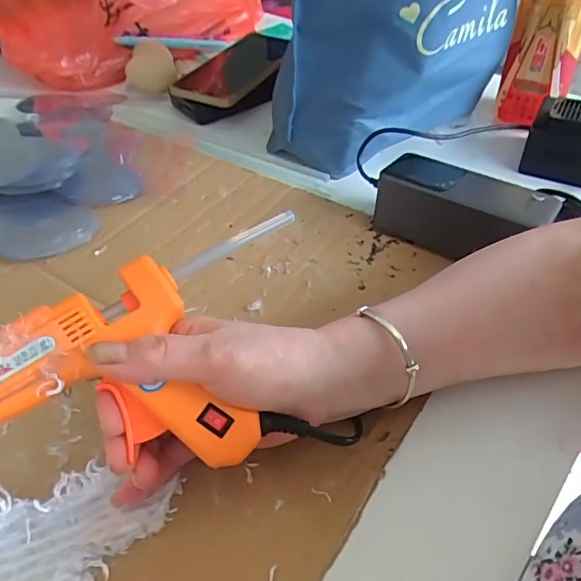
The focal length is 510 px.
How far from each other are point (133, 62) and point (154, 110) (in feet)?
0.289

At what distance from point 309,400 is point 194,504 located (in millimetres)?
85

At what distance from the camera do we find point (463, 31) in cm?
42.4

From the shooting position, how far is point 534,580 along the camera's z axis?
0.206 meters

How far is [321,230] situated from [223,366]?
8.38 inches

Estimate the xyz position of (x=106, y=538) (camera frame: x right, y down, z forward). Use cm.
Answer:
(-9.3, 12.7, 26.3)

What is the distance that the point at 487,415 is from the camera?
11.62 inches

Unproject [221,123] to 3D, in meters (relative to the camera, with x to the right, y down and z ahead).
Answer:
(-0.074, -0.185, 0.579)

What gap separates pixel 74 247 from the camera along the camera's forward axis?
0.445 metres

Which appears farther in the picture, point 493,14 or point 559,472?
point 493,14

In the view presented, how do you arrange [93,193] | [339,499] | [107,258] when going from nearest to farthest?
[339,499] < [107,258] < [93,193]

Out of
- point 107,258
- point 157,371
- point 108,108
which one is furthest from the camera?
point 108,108

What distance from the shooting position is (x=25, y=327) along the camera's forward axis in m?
0.243

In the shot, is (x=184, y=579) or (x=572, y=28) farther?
(x=572, y=28)

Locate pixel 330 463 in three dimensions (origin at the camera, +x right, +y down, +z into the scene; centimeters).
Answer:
(2.3, 9.8, 28.2)

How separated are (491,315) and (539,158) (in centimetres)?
24.1

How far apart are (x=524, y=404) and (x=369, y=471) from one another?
10.4 centimetres

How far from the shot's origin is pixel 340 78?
431 mm

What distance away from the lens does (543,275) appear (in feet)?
0.921

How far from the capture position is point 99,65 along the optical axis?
655 millimetres

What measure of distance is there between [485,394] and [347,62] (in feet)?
0.952

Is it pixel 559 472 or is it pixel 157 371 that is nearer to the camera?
pixel 157 371

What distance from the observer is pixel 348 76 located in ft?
1.408
